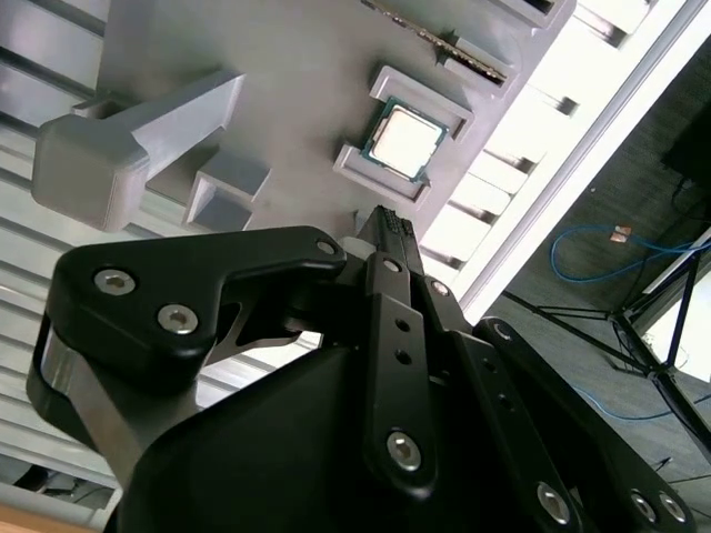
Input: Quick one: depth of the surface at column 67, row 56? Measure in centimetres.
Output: 25.3 centimetres.
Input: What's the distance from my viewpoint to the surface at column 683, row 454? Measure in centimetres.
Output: Maybe 170.6 centimetres.
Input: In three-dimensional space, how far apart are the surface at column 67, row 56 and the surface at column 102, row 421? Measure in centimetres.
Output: Around 26.7 centimetres, point to point.
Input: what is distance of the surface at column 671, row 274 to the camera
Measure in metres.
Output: It's roughly 1.009 metres from the lens.
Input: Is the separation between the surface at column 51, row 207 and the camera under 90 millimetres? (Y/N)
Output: N.
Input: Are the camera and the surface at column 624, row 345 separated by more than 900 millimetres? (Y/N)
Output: Y.
